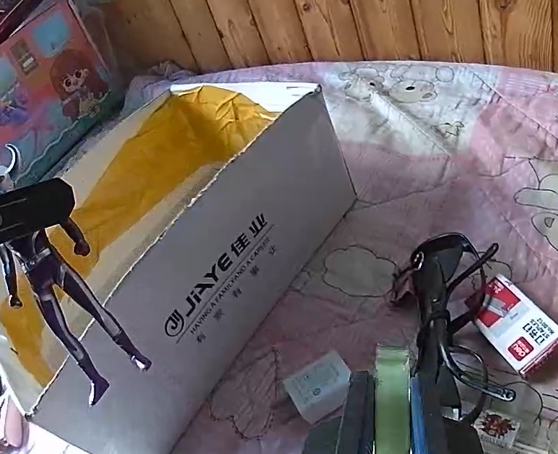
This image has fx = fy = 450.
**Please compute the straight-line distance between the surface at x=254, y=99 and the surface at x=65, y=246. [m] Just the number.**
0.238

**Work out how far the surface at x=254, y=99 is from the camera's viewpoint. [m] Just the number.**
0.396

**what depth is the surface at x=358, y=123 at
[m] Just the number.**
0.496

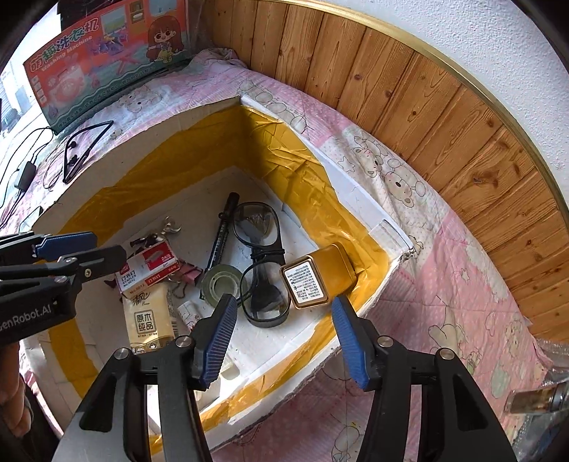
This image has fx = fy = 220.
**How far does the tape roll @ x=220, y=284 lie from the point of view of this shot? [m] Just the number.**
0.211

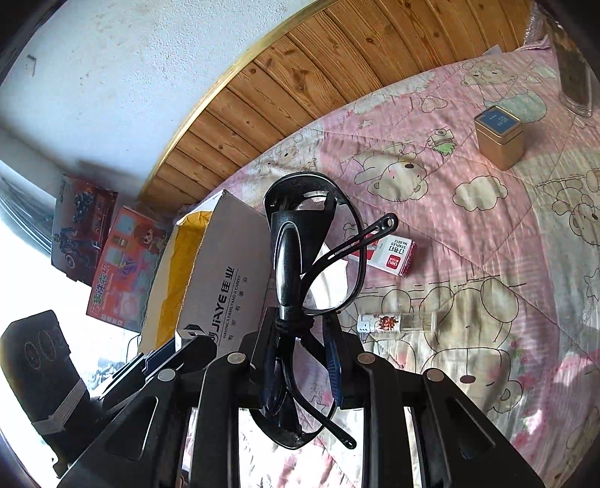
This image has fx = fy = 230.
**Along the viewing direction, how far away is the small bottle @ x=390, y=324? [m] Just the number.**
0.195

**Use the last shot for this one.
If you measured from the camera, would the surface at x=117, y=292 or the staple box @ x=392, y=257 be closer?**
staple box @ x=392, y=257

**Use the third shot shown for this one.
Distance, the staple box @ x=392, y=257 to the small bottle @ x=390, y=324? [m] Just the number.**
0.064

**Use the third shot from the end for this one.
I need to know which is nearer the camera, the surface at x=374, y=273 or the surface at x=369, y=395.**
surface at x=369, y=395

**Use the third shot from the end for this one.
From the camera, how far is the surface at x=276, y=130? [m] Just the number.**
0.309

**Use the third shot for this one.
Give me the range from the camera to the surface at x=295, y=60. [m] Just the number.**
0.337

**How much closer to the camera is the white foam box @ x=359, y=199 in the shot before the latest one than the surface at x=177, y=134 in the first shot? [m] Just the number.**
0.336

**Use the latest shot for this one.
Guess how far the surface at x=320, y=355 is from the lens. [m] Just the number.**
0.107

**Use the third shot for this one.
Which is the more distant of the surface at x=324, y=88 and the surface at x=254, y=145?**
surface at x=254, y=145

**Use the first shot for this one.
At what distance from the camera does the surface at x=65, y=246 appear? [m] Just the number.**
0.423

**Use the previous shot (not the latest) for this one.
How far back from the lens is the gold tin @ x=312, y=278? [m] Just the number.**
0.189

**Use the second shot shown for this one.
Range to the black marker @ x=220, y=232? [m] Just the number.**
0.240

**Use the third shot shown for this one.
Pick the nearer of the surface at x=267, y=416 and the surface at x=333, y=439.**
surface at x=267, y=416

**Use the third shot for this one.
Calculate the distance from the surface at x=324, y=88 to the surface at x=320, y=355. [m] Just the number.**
0.493

